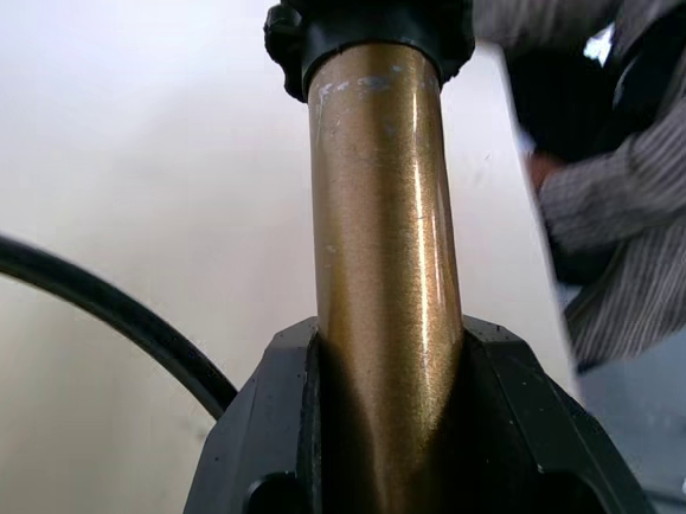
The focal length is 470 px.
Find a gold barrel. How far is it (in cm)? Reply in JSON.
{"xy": [391, 327], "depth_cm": 7.4}
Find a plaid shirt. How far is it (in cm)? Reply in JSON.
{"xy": [646, 197], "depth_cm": 53.2}
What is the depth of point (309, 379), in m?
0.070
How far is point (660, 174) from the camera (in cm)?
51.4
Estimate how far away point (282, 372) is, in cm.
7.2
